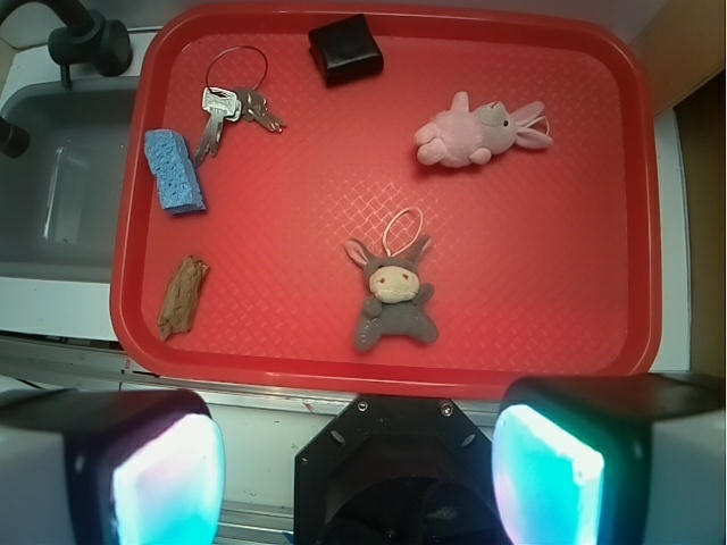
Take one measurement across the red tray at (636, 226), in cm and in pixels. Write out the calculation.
True size ≈ 40.5 cm
Edges: (124, 185), (656, 214)
Size in the image = √((656 - 124)² + (214 - 185)²) = 533 px
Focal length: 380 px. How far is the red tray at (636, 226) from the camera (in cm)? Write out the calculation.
Distance = focal length · true size / size in the image = 380 · 40.5 / 533 = 28.9 cm
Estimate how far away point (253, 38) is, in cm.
30.2
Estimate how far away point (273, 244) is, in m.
0.285
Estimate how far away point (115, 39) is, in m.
0.293
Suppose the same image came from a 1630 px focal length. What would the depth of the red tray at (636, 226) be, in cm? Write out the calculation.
Distance = focal length · true size / size in the image = 1630 · 40.5 / 533 = 123.9 cm
